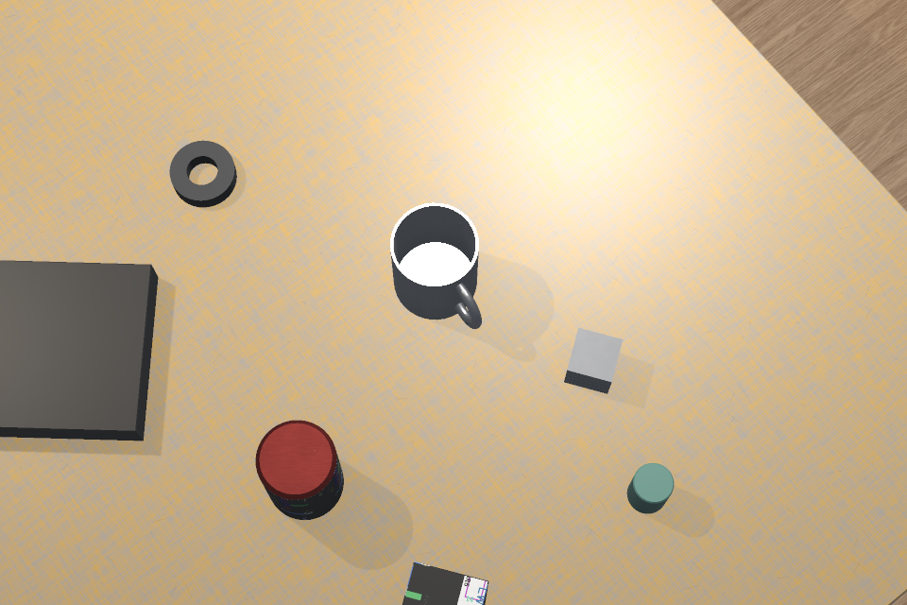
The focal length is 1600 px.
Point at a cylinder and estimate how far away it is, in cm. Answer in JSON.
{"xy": [650, 488], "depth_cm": 149.7}
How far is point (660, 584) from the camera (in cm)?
152.4
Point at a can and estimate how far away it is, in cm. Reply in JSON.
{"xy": [299, 469], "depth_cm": 144.5}
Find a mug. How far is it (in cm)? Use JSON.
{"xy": [436, 258], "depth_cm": 162.1}
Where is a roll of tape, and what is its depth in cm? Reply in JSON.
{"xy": [198, 157], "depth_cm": 164.1}
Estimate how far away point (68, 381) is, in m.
1.54
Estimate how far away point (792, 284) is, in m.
1.62
